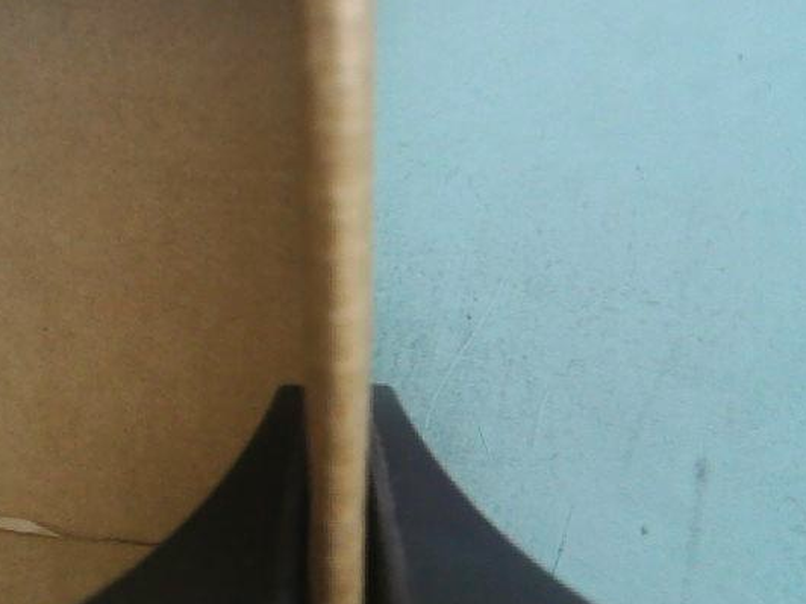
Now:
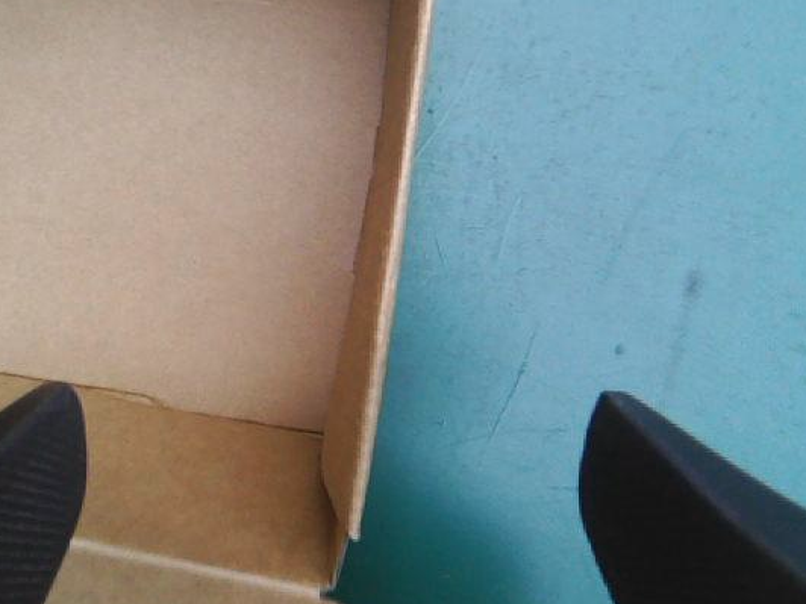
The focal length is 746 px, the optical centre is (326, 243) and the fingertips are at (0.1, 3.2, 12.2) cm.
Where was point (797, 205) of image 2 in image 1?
[780, 402]
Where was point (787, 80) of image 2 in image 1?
[758, 299]
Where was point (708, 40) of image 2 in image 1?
[691, 264]
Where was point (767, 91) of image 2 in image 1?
[743, 307]
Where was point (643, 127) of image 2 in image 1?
[645, 335]
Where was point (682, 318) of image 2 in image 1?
[696, 501]
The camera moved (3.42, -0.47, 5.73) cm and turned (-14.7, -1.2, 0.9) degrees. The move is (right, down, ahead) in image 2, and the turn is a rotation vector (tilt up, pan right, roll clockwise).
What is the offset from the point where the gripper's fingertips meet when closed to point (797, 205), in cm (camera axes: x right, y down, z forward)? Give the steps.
In image 1: (780, 402)
Lens distortion: small
With the camera's turn undone = (780, 402) rotated by (14.7, 1.2, -0.9) degrees = (793, 202)
Parallax in x = 793 − 797 = -4 px, too small to triangulate
Depth ≈ 28.5 cm
Right of the camera ≈ 17.8 cm
Down from the camera ≈ -1.4 cm
From the fingertips = (right, down, depth) − fingertips = (17.8, -1.4, 28.5) − (0.1, 3.2, 12.2) = (17.7, -4.6, 16.3) cm
Between the fingers? no
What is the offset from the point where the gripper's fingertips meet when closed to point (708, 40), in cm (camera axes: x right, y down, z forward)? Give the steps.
In image 1: (691, 264)
Lens distortion: small
With the camera's turn undone = (691, 264) rotated by (14.7, 1.2, -0.9) degrees = (720, 63)
Parallax in y = 63 − 40 = 23 px
Pixels from centre = 63 − 243 = -180 px
Depth = (focal length × move down − pixels from centre × move ahead) ÷ parallax = (746 × (-0.47) − (-180) × 5.73) ÷ 23 = (-350.62 − (-1031.4)) ÷ 23 = 680.78 ÷ 23 = 29.6 cm
Right of the camera ≈ 15.0 cm
Down from the camera ≈ -7.9 cm
From the fingertips = (right, down, depth) − fingertips = (15.0, -7.9, 29.6) − (0.1, 3.2, 12.2) = (14.9, -11.1, 17.4) cm
Between the fingers? no
